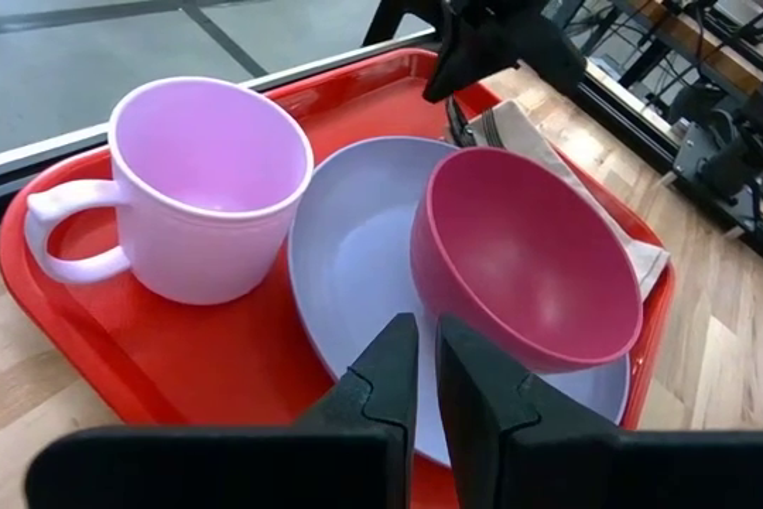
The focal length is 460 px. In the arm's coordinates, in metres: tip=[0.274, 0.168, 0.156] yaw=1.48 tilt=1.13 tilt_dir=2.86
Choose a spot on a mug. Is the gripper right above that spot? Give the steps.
Mug: pixel (211, 153)
Spot straight below the gripper: (287, 506)
Error right in the picture ≈ -0.080 m
Error up in the picture ≈ 0.152 m
Picture right, in the arm's axes = (cos(yaw), sin(yaw)) = (cos(1.48), sin(1.48)) = (0.091, 0.996)
Picture up, in the arm's axes = (-sin(yaw), cos(yaw)) = (-0.996, 0.091)
Move = error right × picture right + error up × picture up = -0.080 × (0.091, 0.996) + 0.152 × (-0.996, 0.091) = (-0.159, -0.066) m
New position = tip + move = (0.274, 0.168) + (-0.159, -0.066) = (0.115, 0.102) m
Length of the move = √((-0.159)² + (-0.066)²) = 0.172 m
Lined up (within 0.02 m)? 0.172 ≥ 0.02, so no
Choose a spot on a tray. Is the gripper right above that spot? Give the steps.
Tray: pixel (218, 365)
Spot straight below the gripper: (287, 506)
Error right in the picture ≈ -0.047 m
Error up in the picture ≈ 0.062 m
Picture right, in the arm's axes = (cos(yaw), sin(yaw)) = (cos(1.48), sin(1.48)) = (0.091, 0.996)
Picture up, in the arm's axes = (-sin(yaw), cos(yaw)) = (-0.996, 0.091)
Move = error right × picture right + error up × picture up = -0.047 × (0.091, 0.996) + 0.062 × (-0.996, 0.091) = (-0.066, -0.041) m
New position = tip + move = (0.274, 0.168) + (-0.066, -0.041) = (0.208, 0.127) m
Length of the move = √((-0.066)² + (-0.041)²) = 0.078 m
Lined up (within 0.02 m)? 0.078 ≥ 0.02, so no
